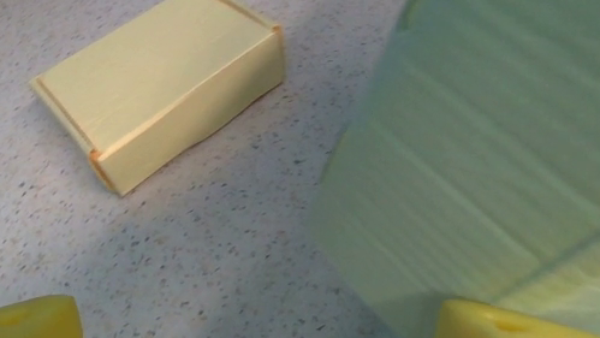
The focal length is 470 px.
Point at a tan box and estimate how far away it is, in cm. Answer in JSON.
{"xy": [168, 78], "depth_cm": 30.6}
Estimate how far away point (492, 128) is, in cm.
7.2
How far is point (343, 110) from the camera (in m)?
0.32
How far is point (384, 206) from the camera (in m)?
0.10
